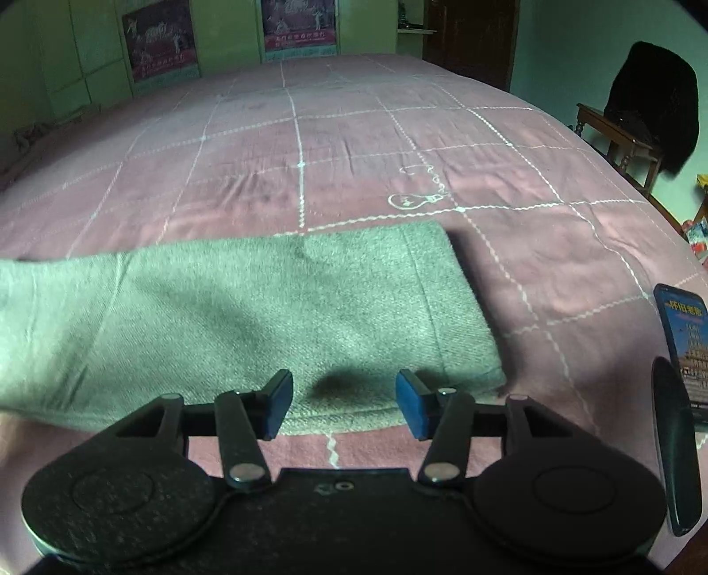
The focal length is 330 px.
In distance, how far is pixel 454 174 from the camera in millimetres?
329

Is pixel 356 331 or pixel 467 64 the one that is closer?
pixel 356 331

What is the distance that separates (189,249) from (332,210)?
0.423 ft

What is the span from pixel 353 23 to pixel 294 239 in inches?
66.45

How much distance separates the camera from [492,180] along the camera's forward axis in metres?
0.320

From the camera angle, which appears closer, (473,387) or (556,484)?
(556,484)

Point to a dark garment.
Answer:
(650, 101)

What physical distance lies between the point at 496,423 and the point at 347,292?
0.446 ft

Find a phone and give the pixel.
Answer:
[683,340]

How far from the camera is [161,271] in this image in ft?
0.738

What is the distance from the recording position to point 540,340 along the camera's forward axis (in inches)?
7.20

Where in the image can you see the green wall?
(101, 48)

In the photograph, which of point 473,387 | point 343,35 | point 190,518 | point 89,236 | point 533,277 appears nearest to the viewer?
point 190,518

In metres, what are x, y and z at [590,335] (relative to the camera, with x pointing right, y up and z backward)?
(0.168, -0.021, -0.182)

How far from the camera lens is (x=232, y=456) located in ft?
0.202

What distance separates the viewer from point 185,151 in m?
0.406

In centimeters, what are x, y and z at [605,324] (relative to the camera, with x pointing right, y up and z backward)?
(18.8, -1.4, -18.6)

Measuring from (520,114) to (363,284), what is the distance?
0.518 meters

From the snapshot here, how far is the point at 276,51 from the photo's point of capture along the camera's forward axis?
126.8 cm

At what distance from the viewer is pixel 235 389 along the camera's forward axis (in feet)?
0.546
